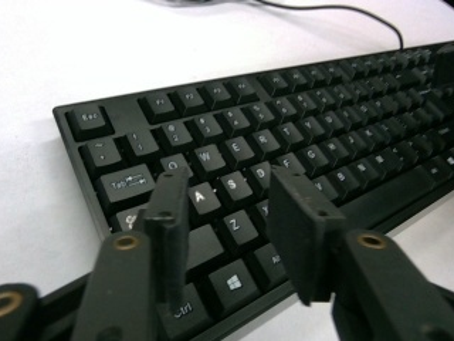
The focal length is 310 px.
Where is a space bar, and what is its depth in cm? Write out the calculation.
Pixel: (389, 198)
Opposite edges: (381, 187), (394, 212)
Size in the image = sqrt((394 - 381)**2 + (212 - 187)**2) = 28 px
True size ~ 1.6 cm
Distance = focal length * true size / size in the image = 310 * 1.6 / 28 = 17.7 cm
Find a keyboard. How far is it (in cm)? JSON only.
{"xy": [349, 120], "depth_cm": 20.6}
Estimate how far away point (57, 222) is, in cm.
14.0
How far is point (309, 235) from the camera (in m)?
0.072
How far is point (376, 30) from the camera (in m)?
0.350
